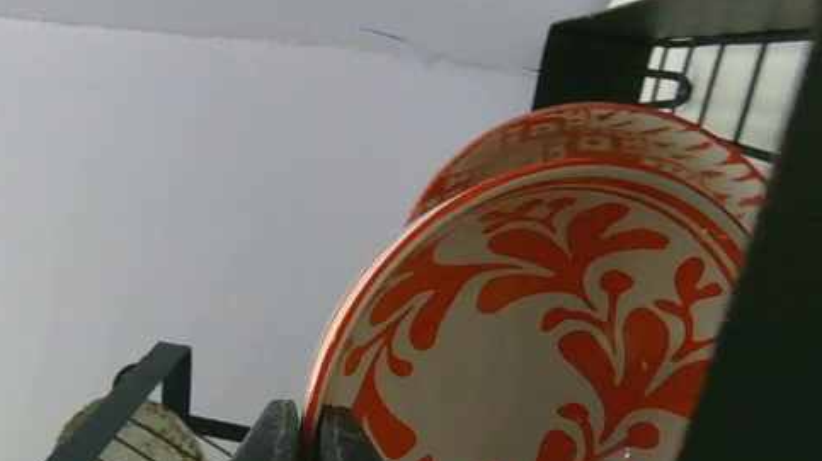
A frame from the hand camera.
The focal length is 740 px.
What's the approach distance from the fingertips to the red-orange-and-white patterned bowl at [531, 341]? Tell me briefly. 19 mm forward.
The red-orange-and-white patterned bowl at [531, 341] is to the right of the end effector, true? yes
